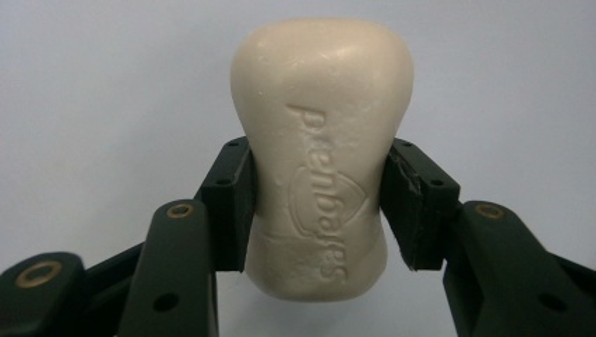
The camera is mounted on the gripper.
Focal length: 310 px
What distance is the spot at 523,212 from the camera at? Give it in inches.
6.9 in.
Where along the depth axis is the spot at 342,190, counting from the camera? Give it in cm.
8.7 cm.
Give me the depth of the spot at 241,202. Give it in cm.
8.0 cm.
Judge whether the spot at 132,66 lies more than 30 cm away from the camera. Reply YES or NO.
NO.
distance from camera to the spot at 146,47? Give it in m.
0.192 m.
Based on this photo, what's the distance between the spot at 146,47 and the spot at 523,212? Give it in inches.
9.8 in.
